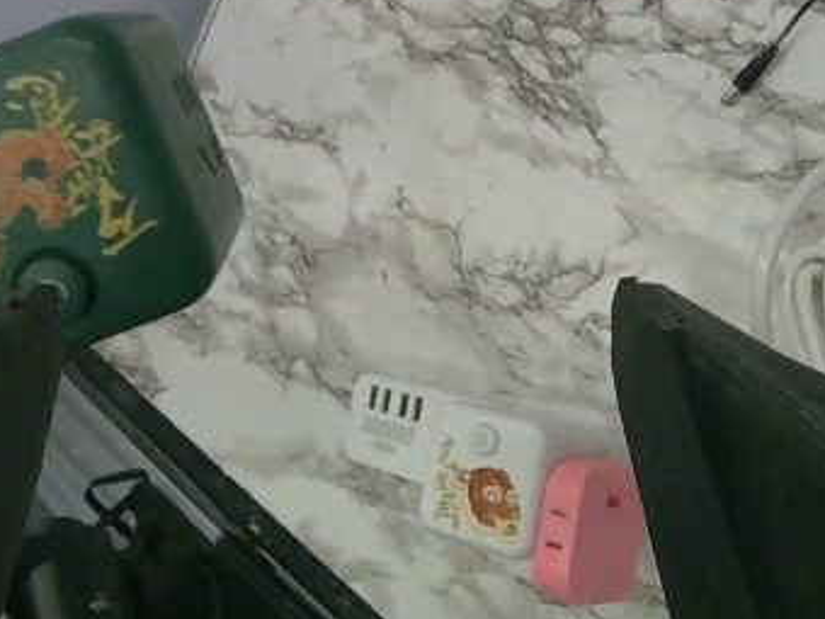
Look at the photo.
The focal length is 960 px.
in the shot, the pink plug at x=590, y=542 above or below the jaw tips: below
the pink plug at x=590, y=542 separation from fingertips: 11.2 inches
